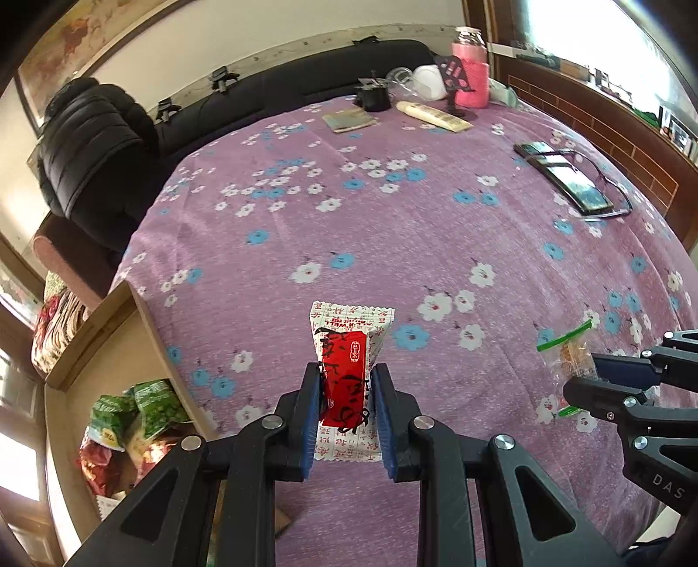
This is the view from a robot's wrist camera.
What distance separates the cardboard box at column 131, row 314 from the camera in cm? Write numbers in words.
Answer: Twenty-five centimetres
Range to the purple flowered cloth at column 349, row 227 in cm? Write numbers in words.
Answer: Twenty-five centimetres
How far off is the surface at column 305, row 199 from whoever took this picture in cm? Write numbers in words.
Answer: Twenty-nine centimetres
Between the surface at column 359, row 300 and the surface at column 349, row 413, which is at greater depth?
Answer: The surface at column 359, row 300
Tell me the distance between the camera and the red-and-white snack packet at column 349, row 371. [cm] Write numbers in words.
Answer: Eleven centimetres
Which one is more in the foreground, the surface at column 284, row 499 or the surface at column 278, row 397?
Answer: The surface at column 284, row 499
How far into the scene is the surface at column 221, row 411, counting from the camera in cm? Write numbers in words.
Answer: Seventeen centimetres
